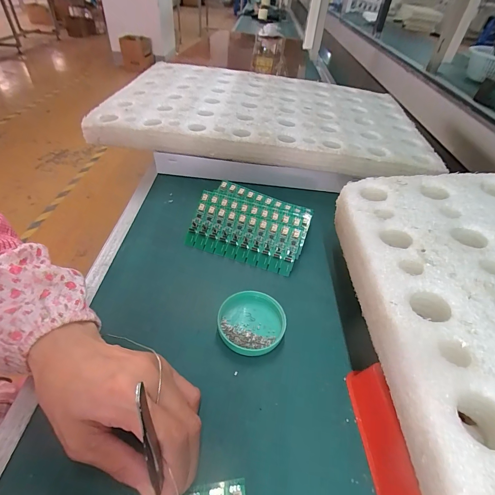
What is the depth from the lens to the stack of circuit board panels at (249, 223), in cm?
38.5
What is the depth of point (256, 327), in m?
0.286
